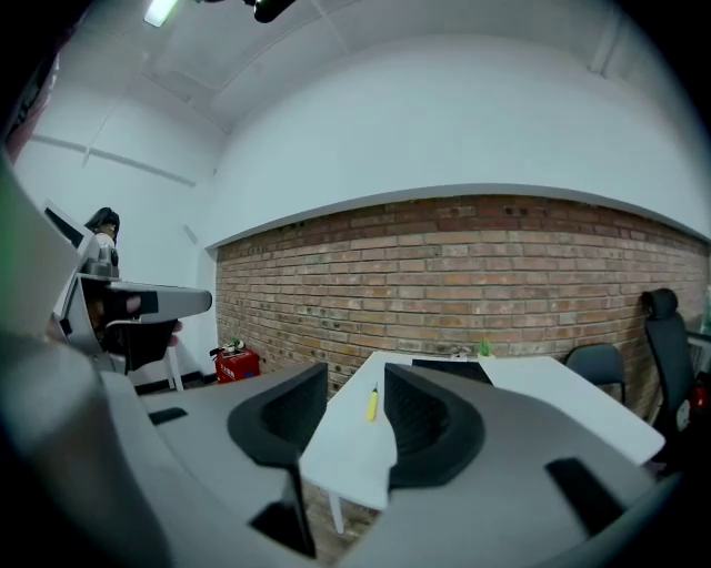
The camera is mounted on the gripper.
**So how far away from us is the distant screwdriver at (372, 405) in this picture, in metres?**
0.355 m.

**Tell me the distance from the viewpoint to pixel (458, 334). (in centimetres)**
60.7 cm.

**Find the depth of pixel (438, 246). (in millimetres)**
655 mm.

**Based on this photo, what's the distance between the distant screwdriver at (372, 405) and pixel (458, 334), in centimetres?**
46.0 cm.

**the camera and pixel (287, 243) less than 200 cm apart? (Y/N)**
Y.

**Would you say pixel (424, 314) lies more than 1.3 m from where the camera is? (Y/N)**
N.

